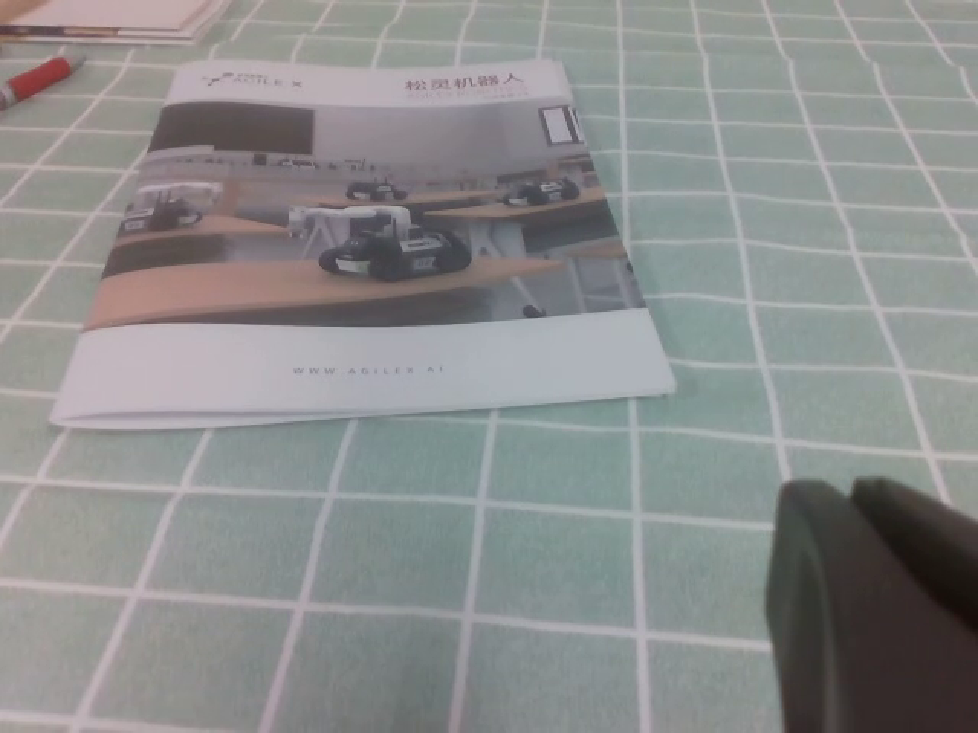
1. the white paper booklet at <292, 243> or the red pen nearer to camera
white paper booklet
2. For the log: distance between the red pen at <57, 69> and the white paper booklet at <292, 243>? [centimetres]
24
